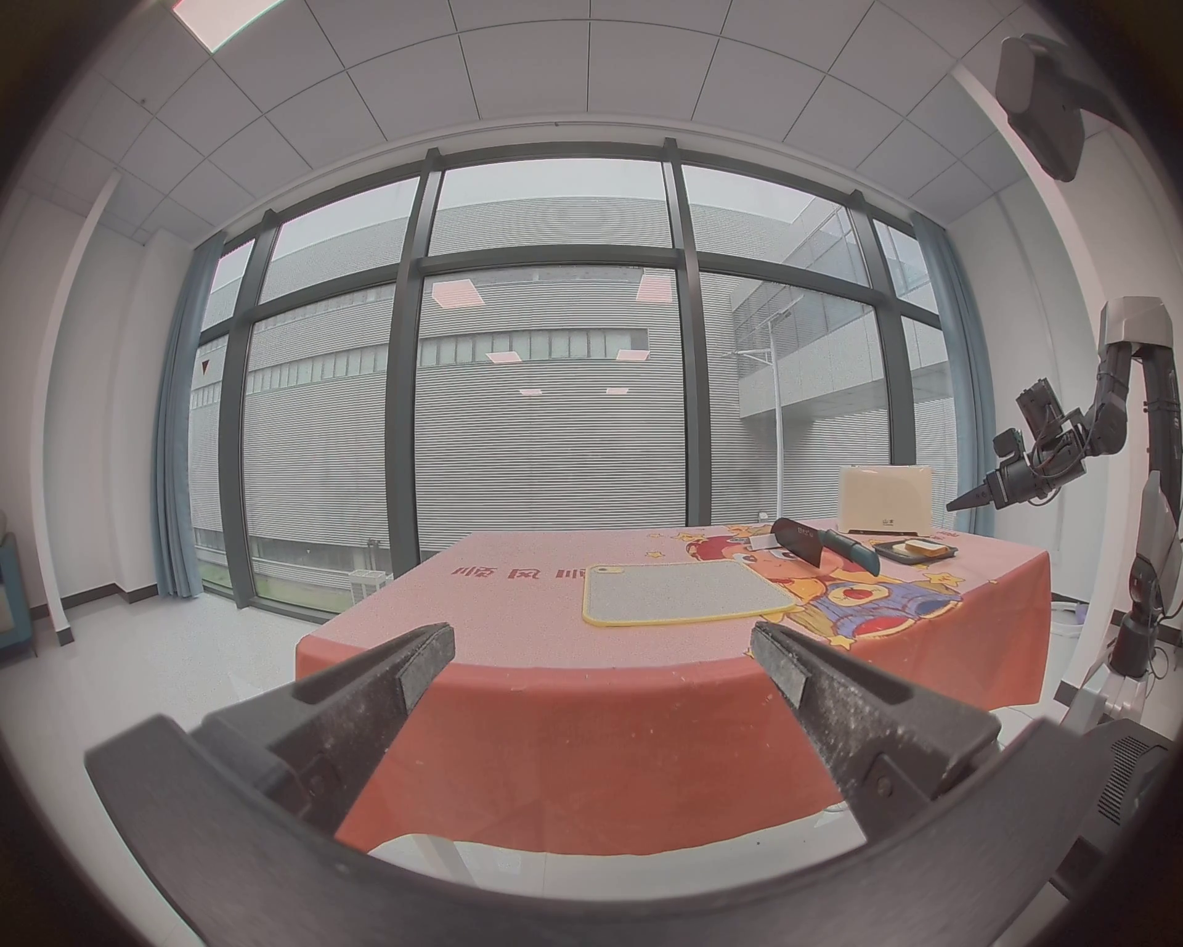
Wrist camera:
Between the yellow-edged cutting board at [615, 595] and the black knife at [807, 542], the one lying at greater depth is the black knife.
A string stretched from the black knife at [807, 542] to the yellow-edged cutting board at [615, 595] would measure 34 cm.
